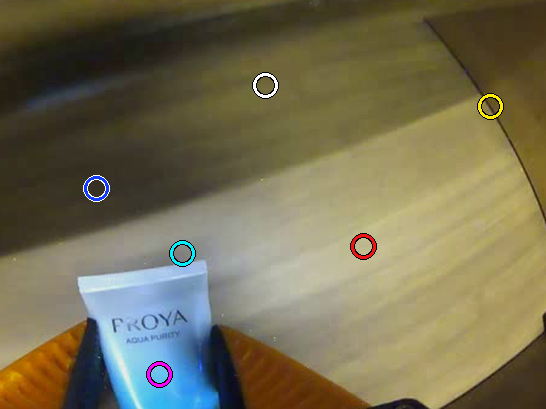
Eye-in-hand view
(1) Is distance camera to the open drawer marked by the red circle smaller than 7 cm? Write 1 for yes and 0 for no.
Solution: 0
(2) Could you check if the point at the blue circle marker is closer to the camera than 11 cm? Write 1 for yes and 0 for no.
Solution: 0
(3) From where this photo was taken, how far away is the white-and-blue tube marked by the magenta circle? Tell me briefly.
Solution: 12.9 cm.
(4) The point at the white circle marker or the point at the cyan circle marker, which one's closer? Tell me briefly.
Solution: The point at the cyan circle marker is nearer the lens.
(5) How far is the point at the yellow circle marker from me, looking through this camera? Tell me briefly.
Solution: The depth is 22.4 cm.
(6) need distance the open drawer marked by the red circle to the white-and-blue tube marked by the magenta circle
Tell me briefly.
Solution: Somewhere around 10.8 cm.
